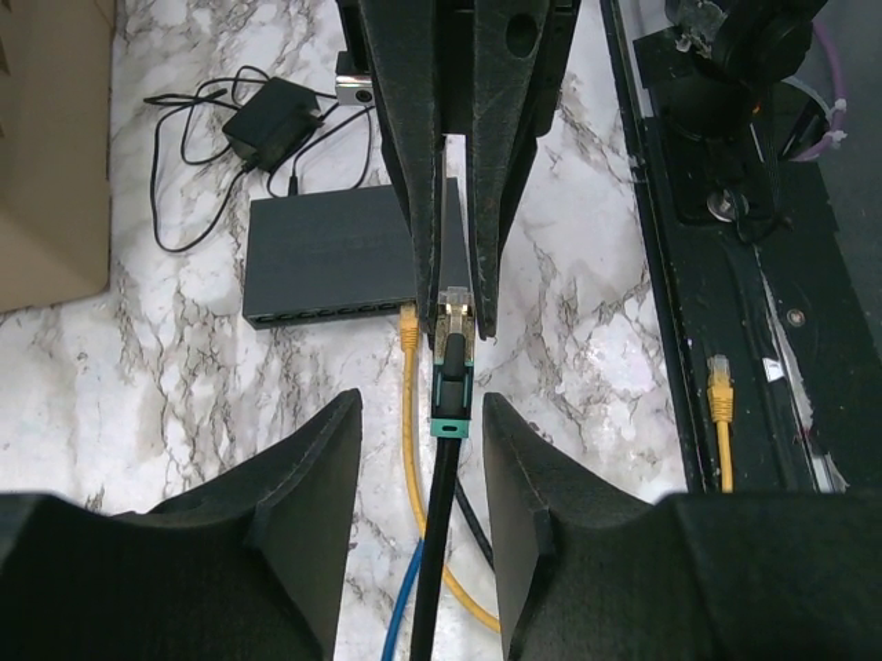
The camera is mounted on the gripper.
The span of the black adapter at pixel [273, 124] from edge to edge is 5 centimetres.
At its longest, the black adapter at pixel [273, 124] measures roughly 8 centimetres.
